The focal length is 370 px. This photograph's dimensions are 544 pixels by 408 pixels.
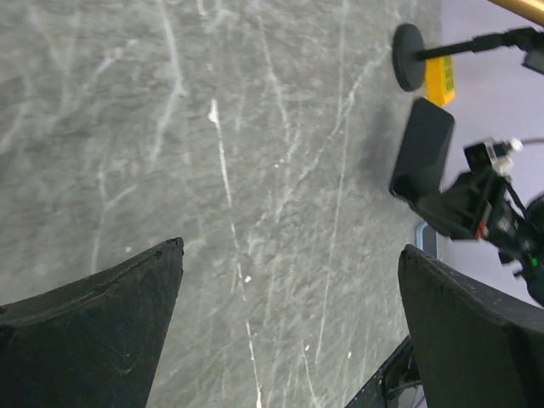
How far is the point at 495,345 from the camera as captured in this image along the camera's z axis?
2.72 inches

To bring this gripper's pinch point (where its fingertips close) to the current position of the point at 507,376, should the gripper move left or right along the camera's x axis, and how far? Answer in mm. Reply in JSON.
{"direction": "right", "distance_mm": 37}

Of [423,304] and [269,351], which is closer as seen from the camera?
[423,304]

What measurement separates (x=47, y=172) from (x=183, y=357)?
184 mm

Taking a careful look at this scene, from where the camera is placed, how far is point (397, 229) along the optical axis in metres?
0.610

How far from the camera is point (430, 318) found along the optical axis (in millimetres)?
106

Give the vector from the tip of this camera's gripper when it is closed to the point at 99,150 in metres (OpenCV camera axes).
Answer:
(-0.127, -0.055, 0.117)

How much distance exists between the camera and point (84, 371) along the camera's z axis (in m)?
0.088

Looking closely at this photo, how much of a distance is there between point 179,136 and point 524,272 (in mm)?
469

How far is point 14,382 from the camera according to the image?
0.223ft

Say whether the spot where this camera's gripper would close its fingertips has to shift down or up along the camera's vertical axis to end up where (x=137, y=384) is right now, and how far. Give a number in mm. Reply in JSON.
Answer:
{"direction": "down", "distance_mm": 36}

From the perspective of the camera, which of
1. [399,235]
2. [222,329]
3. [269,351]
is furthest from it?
[399,235]

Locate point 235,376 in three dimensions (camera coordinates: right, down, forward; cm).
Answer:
(-3.5, 17.2, 36.6)

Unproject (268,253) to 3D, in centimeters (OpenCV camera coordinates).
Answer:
(-0.3, 5.3, 39.0)

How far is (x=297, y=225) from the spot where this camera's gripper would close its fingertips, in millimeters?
273

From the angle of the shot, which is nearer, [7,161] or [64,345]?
[64,345]

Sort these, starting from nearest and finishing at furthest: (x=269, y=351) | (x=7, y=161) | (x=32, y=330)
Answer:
1. (x=32, y=330)
2. (x=7, y=161)
3. (x=269, y=351)

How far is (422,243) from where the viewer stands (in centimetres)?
67.2

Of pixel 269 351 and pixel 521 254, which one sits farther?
pixel 521 254

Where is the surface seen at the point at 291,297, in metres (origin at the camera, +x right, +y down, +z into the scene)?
(0.024, 0.107, 0.422)

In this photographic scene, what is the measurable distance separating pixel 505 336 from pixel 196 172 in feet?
0.934

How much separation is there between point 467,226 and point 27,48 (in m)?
0.465

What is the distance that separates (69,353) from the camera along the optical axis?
0.082 meters

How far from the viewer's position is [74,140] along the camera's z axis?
10.06 inches

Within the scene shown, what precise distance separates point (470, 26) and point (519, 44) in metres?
0.277

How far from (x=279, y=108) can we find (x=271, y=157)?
0.054 m

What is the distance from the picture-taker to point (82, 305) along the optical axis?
0.285 feet
